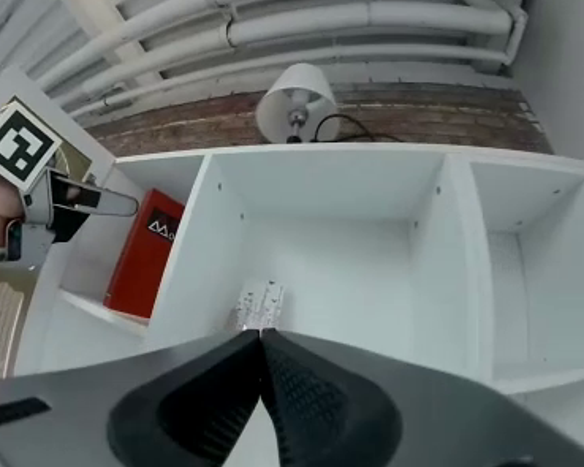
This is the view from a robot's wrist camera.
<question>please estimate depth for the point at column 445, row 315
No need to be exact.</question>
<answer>312 mm</answer>
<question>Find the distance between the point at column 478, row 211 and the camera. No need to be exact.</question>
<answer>278 mm</answer>
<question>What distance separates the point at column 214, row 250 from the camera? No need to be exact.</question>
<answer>442 mm</answer>
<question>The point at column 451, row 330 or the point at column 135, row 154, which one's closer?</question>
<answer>the point at column 451, row 330</answer>
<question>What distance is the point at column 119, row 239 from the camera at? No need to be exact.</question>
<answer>510 mm</answer>
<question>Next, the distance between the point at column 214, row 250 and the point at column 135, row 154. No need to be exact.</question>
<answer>880 mm</answer>
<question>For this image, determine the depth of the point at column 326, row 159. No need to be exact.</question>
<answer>382 mm</answer>
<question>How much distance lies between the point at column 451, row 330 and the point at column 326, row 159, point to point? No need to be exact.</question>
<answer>310 mm</answer>
